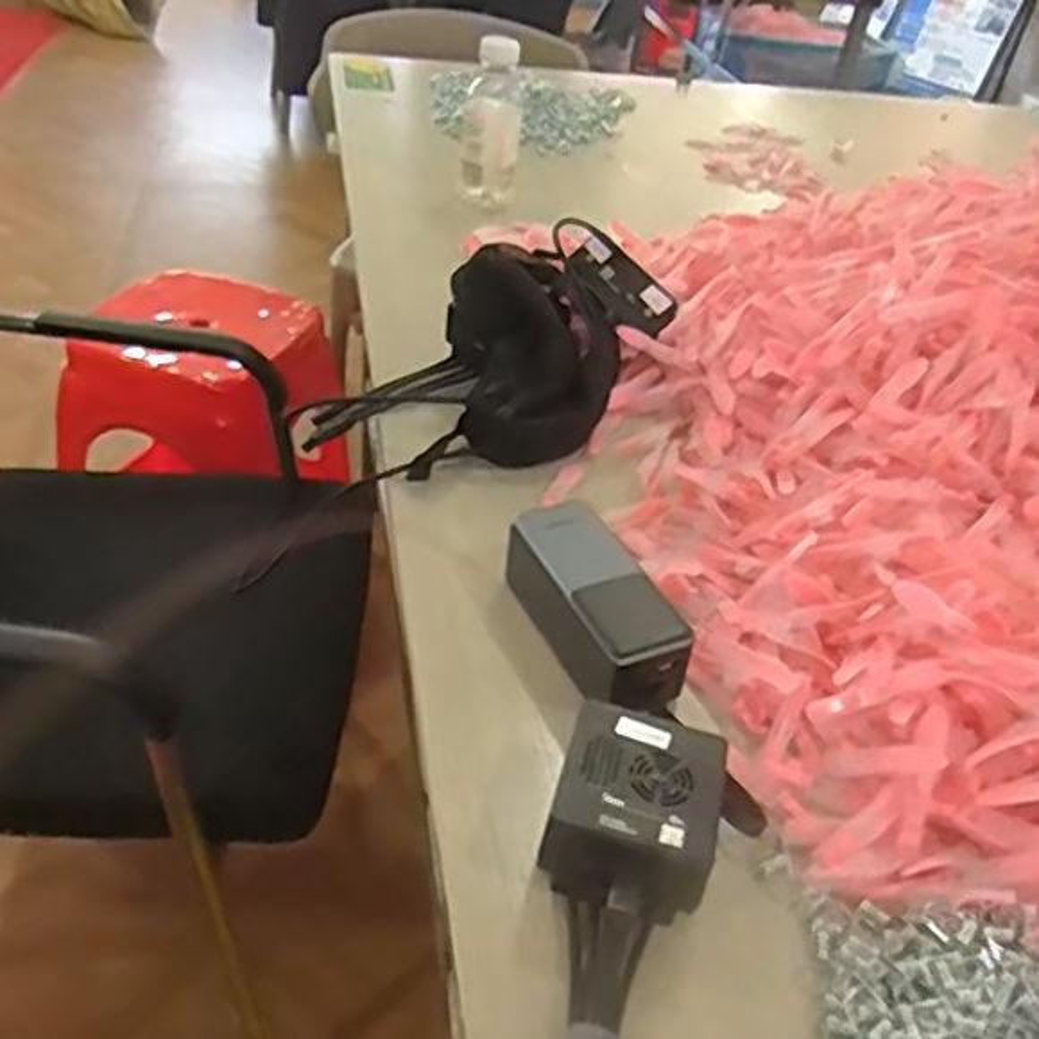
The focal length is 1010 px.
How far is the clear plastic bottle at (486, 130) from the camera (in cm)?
107.8
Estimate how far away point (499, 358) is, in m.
0.727
